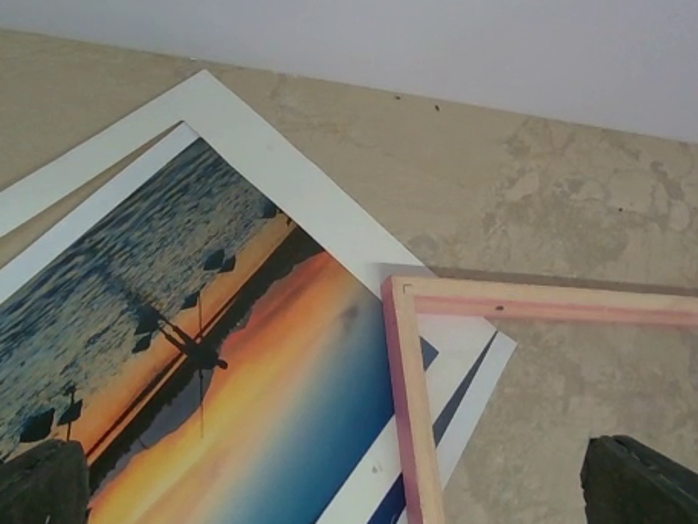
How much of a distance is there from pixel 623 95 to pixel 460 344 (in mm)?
317

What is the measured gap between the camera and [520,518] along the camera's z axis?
393 millimetres

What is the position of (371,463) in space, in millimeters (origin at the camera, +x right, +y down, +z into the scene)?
(14, 126, 374)

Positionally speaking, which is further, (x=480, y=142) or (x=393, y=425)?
(x=480, y=142)

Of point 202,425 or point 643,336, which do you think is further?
point 643,336

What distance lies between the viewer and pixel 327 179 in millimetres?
463

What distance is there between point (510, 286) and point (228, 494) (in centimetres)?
25.2

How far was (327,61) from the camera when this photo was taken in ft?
1.621

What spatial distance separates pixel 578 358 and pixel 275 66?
0.336 meters

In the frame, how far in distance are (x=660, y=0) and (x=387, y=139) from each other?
0.241 m

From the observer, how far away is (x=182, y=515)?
0.323 metres

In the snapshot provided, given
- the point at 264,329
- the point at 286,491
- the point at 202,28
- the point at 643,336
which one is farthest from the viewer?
the point at 643,336

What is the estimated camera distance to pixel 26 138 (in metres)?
0.391

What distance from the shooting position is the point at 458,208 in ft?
1.629

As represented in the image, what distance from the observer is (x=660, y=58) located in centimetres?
53.7

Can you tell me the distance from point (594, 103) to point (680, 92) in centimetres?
8.4

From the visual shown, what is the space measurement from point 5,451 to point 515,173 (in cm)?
44.2

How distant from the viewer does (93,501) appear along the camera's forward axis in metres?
0.312

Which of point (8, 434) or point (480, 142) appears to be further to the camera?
point (480, 142)

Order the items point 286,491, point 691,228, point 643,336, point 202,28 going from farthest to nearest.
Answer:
point 691,228
point 643,336
point 202,28
point 286,491

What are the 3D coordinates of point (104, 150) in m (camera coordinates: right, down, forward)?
(-0.169, -0.077, 0.406)

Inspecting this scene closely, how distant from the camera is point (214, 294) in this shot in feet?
1.275

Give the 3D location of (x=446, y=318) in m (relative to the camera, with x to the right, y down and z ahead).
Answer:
(0.072, 0.042, 0.443)
